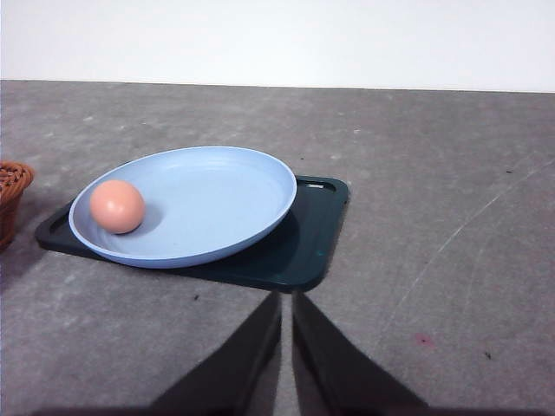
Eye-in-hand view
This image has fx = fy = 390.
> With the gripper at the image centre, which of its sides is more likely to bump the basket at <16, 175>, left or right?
left
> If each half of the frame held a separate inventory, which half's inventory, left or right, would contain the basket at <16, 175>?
left
